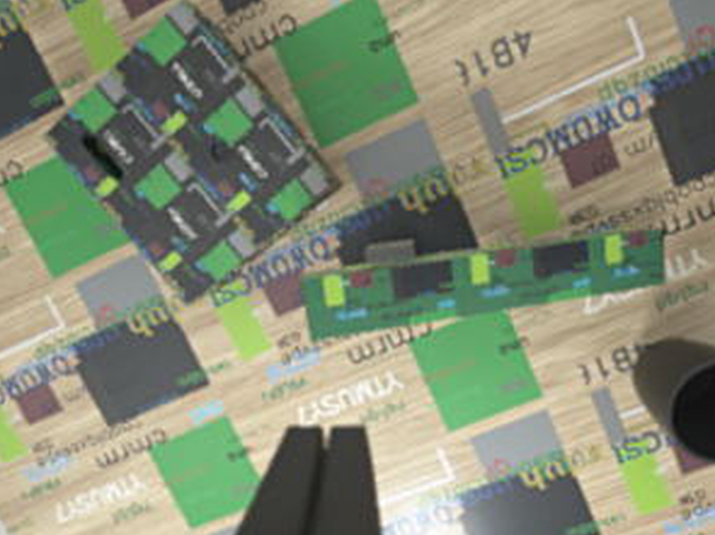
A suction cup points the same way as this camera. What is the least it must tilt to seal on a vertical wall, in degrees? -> 80
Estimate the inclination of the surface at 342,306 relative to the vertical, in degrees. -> 76
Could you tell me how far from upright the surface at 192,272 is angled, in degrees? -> 90
